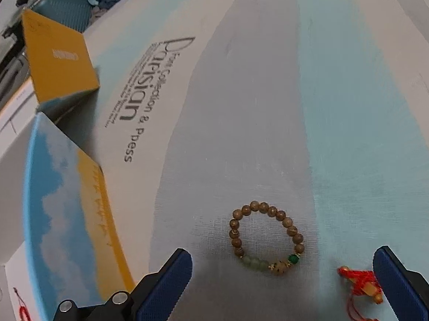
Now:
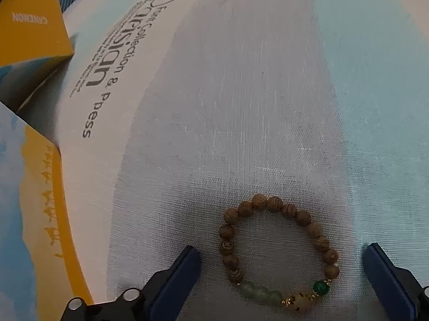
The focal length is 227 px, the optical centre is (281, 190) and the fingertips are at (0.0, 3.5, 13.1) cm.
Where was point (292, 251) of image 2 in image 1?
[275, 236]
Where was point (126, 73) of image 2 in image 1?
[154, 113]
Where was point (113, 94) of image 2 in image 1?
[147, 130]
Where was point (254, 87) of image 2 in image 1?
[251, 130]
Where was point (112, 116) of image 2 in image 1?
[148, 148]
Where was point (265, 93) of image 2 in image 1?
[259, 134]
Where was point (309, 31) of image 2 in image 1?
[292, 79]
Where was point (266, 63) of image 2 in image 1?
[260, 110]
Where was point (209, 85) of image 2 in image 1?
[220, 128]
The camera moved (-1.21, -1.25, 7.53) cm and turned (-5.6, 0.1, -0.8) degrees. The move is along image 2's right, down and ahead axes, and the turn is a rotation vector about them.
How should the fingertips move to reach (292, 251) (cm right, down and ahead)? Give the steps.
Match in image 1: (275, 236)
Lens distortion: small
Corrected for the turn = (275, 236) rotated by (5.6, -0.1, 0.8) degrees = (274, 213)
Shift in y = 213 − 251 = -38 px
Pixels from centre = 213 − 190 = 23 px
Depth = (focal length × move down − pixels from centre × move ahead) / shift = (227 × (-1.25) − 23 × 7.53) / (-38) = (-283.75 − 173.19) / (-38) = -456.94 / (-38) = 12.0 cm
Right of the camera = (x − centre x) × depth / focal length = (292 − 281) × 12.0 / 227 = 0.6 cm
Down from the camera = (y − centre y) × depth / focal length = (251 − 190) × 12.0 / 227 = 3.2 cm
From the fingertips = (right, down, depth) − fingertips = (0.6, 3.2, 12.0) − (0.0, 3.5, 13.1) = (0.6, -0.3, -1.1) cm
Would the fingertips close on that exact spot? yes
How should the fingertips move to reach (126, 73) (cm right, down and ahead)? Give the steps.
Match in image 1: (154, 113)
Lens distortion: too large to triangulate
Depth by eye ≈ 15.4 cm
Right of the camera ≈ -14.6 cm
Down from the camera ≈ -11.0 cm
From the fingertips = (right, down, depth) − fingertips = (-14.6, -11.0, 15.4) − (0.0, 3.5, 13.1) = (-14.6, -14.5, 2.3) cm
Would the fingertips close on that exact spot? no
